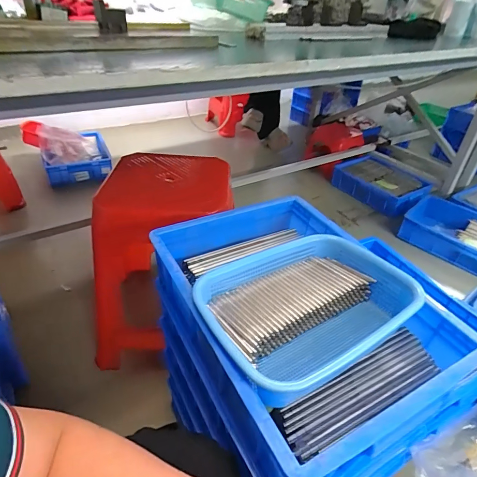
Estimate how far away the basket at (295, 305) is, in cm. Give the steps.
Endpoints: (259, 397), (419, 284)
True size ≈ 27.9 cm
Size in the image = √((419 − 259)² + (397 − 284)²) = 196 px
Focal length ≈ 350 px
Distance = focal length × true size ÷ size in the image = 350 × 27.9 ÷ 196 = 49.8 cm
